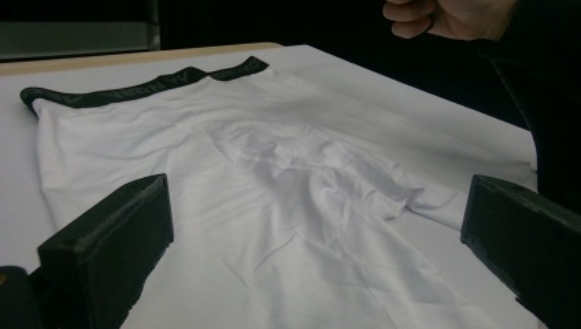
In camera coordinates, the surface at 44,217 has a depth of 7.3 in.
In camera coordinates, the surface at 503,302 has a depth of 8.1 in.
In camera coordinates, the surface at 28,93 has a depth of 10.5 in.
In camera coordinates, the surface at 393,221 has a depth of 9.9 in.
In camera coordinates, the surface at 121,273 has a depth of 2.4 in.
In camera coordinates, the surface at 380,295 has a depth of 7.1 in.
